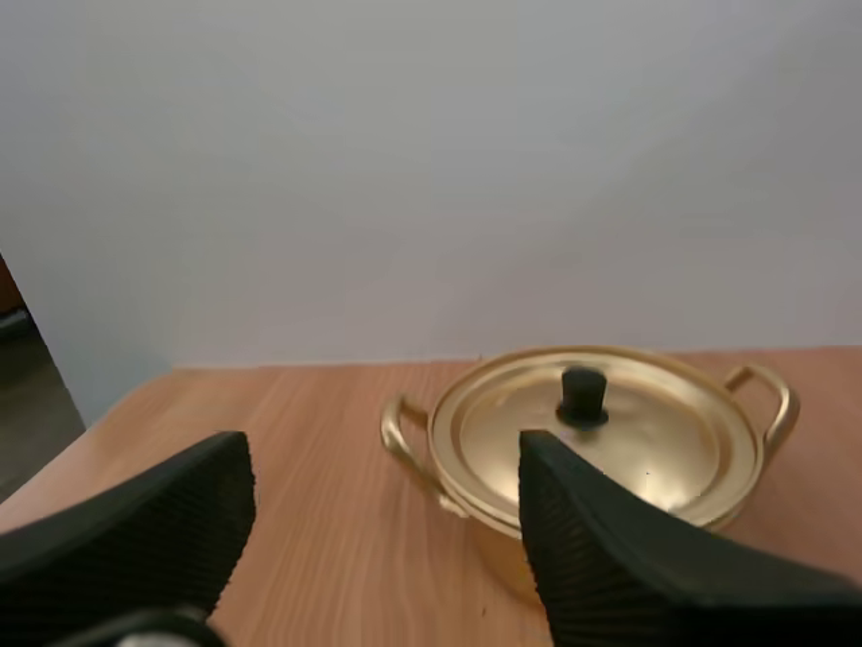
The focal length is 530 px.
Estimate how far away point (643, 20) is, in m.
0.384
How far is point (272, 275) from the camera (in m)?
0.495
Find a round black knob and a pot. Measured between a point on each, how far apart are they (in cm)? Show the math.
Round black knob: at (585, 384), depth ≈ 26.6 cm
Pot: at (663, 427), depth ≈ 26.3 cm
Gap across the image ≈ 4.4 cm
Depth gap = 26.6 - 26.3 = 0.3 cm
Straight-line distance = √(gap across the image² + depth gap²) = √(4.4² + 0.3²) = 4.4 cm
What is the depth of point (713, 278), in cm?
46.0
